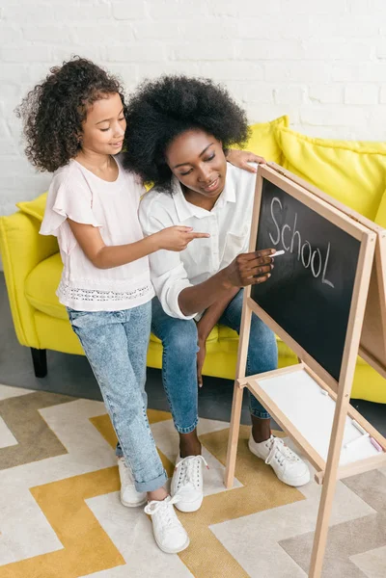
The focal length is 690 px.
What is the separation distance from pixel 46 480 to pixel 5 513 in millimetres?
163

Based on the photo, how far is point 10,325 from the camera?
290cm

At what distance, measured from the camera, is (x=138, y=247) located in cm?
155

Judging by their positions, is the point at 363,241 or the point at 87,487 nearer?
the point at 363,241

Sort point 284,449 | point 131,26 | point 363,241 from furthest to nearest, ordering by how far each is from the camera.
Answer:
point 131,26, point 284,449, point 363,241

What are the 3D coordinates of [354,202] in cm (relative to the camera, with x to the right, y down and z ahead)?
(52, -28, 222)

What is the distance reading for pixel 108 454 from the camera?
2.08m

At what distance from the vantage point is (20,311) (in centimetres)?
238

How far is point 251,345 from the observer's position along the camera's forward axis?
1.92m

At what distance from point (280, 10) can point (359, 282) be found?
5.28 feet

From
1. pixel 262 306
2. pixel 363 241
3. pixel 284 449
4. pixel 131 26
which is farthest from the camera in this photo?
pixel 131 26

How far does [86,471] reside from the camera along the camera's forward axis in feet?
6.60

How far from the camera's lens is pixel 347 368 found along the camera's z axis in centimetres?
131

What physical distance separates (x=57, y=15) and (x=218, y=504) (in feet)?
6.64

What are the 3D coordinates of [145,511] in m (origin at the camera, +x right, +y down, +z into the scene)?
(-0.12, 0.58, 1.79)

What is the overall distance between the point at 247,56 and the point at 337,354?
1.61 m

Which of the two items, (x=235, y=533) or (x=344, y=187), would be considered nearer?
(x=235, y=533)

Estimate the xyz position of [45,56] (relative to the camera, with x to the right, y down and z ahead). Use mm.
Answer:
(-615, -974, 2885)

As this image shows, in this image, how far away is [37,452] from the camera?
2.09 m

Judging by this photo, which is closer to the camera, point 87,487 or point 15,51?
point 87,487

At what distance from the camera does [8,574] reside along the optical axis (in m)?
1.66

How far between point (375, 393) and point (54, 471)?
0.99 metres

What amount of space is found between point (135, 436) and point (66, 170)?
0.69 m
